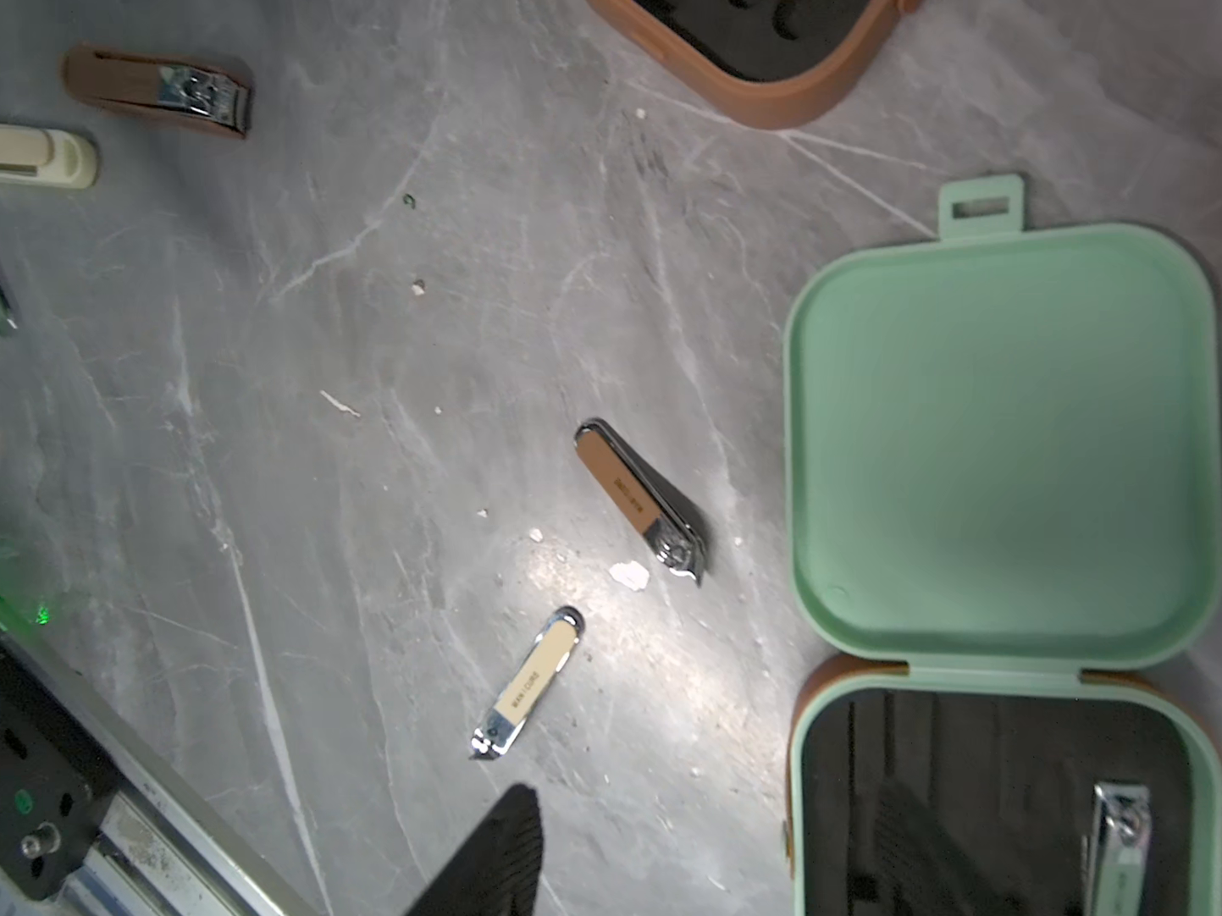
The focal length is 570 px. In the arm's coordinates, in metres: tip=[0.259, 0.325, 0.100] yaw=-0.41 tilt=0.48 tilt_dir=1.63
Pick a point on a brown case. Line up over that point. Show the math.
Brown case: at (775, 104)
Spot straight below the gripper: (745, 654)
Error right in the picture ≈ 0.009 m
Error up in the picture ≈ 0.148 m
Picture right, in the arm's axes = (cos(yaw), sin(yaw)) = (cos(-0.41), sin(-0.41)) = (0.917, -0.399)
Picture up, in the arm's axes = (-sin(yaw), cos(yaw)) = (0.399, 0.917)
Move = error right × picture right + error up × picture up = 0.009 × (0.917, -0.399) + 0.148 × (0.399, 0.917) = (0.067, 0.132) m
Goal = tip + move = (0.259, 0.325) + (0.067, 0.132) = (0.326, 0.457) m
Length of the move = √(0.067² + 0.132²) = 0.148 m
Lined up before moving (within 0.02 m)? 0.148 ≥ 0.02, so no
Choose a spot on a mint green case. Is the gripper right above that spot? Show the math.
Mint green case: at (1000, 365)
Spot straight below the gripper: (745, 654)
Error right in the picture ≈ 0.071 m
Error up in the picture ≈ 0.083 m
Picture right, in the arm's axes = (cos(yaw), sin(yaw)) = (cos(-0.41), sin(-0.41)) = (0.917, -0.399)
Picture up, in the arm's axes = (-sin(yaw), cos(yaw)) = (0.399, 0.917)
Move = error right × picture right + error up × picture up = 0.071 × (0.917, -0.399) + 0.083 × (0.399, 0.917) = (0.098, 0.048) m
Goal = tip + move = (0.259, 0.325) + (0.098, 0.048) = (0.357, 0.373) m
Length of the move = √(0.098² + 0.048²) = 0.109 m
Lined up (within 0.02 m)? 0.109 ≥ 0.02, so no
